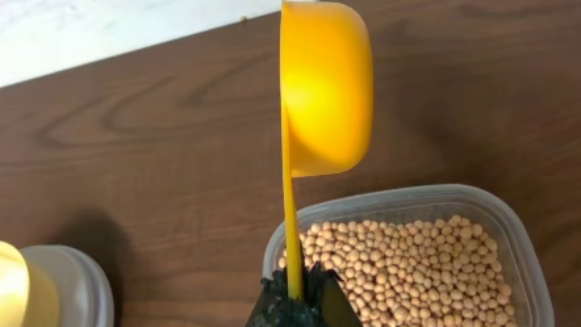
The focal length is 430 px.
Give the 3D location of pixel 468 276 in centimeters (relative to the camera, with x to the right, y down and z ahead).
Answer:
(11.3, 7.2, 27.0)

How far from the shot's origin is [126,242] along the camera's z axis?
15.73 inches

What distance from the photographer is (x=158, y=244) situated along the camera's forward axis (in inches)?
15.30

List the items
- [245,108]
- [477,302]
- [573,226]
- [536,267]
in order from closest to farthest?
[536,267] → [477,302] → [573,226] → [245,108]

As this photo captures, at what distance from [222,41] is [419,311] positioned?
375 millimetres

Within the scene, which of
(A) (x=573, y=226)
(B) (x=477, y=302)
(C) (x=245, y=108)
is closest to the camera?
(B) (x=477, y=302)

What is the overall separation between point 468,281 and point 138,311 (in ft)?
0.864

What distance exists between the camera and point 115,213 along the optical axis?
42.0 centimetres

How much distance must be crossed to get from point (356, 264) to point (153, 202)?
22.6 centimetres

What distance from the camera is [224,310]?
0.343 meters

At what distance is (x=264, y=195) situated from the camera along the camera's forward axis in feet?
1.266

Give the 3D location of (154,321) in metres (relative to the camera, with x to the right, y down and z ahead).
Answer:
(-0.113, 0.131, 0.354)

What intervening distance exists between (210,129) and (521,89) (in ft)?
0.965

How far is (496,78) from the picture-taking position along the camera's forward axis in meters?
0.385

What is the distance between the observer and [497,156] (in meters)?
0.348

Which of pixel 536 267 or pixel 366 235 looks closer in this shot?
pixel 536 267

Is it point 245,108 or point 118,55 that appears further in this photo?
point 118,55

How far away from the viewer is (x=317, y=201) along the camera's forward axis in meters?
0.370

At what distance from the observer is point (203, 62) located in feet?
1.625

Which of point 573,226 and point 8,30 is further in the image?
point 8,30

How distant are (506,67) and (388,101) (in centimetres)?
11.0

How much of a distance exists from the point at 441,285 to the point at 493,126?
0.162 meters

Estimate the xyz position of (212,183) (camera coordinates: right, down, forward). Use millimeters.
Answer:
(-75, 19, 408)
